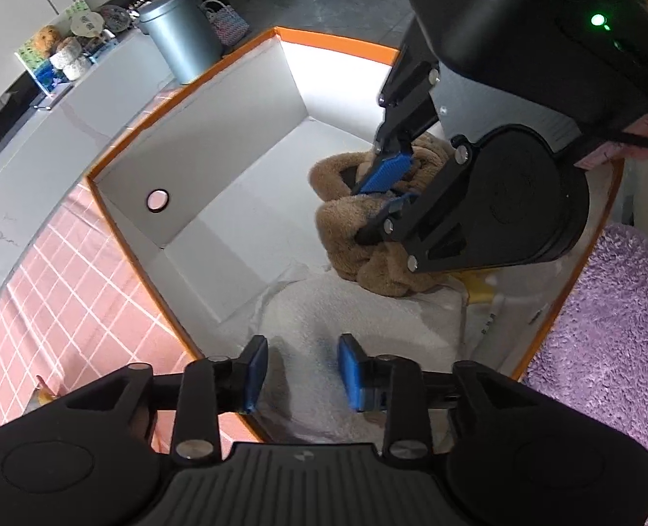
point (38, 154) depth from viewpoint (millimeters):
1034
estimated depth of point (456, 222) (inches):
5
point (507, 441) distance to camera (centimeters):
6
